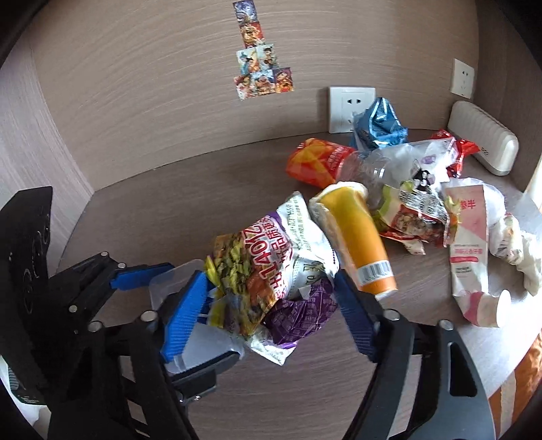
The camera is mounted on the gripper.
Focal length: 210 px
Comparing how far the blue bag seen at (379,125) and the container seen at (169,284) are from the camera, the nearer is the container.
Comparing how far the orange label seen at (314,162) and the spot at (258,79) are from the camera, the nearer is the orange label seen at (314,162).
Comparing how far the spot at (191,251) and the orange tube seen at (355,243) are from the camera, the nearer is the orange tube seen at (355,243).
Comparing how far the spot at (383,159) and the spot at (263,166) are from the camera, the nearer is the spot at (383,159).
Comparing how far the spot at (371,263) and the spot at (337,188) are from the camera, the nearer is the spot at (371,263).
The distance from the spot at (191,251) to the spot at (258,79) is 9.9 in.
